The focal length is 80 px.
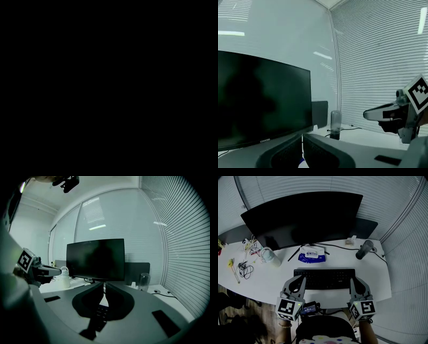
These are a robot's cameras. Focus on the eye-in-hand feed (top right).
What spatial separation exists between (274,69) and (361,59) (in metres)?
0.790

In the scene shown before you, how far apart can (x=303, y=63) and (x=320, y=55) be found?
0.778 ft

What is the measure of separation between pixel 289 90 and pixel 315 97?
14.17 inches

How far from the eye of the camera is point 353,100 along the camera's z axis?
32.35 inches

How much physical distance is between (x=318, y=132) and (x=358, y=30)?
108.7cm

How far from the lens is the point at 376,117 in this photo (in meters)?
0.187

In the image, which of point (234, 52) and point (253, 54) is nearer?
point (234, 52)

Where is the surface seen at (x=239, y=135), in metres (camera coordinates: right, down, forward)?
(-0.281, 0.176, 0.147)

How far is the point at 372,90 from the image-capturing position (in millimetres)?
707

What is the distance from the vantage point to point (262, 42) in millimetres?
423

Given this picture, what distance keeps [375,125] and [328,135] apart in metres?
0.437

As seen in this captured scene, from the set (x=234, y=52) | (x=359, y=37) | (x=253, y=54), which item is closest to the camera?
(x=234, y=52)

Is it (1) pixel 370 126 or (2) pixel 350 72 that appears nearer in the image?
(1) pixel 370 126

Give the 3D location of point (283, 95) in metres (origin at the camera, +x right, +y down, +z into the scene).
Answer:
(-0.181, 0.053, 0.343)

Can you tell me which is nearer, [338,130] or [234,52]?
[234,52]

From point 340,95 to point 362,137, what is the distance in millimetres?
501

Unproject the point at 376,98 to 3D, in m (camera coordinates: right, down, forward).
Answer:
(0.471, 0.114, 0.675)

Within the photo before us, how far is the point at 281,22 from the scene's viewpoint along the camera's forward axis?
21.17 inches

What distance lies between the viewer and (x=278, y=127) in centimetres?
29.0

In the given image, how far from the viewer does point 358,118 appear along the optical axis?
75.8cm

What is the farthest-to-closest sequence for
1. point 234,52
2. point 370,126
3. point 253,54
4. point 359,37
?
point 359,37
point 370,126
point 253,54
point 234,52

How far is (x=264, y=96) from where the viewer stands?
10.45 inches

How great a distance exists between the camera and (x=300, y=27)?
2.227ft
